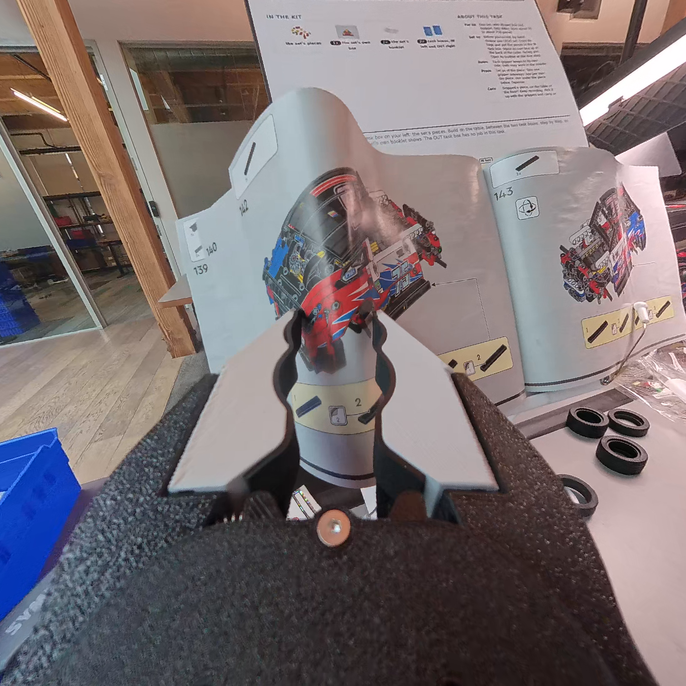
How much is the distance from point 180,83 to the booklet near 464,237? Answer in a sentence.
The booklet near 464,237 lies at a distance from point 180,83 of about 441.8 centimetres.
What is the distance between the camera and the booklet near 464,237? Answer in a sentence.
From the viewpoint of this photo, the booklet near 464,237 is 21.9 centimetres away.
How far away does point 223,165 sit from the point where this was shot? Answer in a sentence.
Measured from the camera, point 223,165 is 317.3 centimetres away.
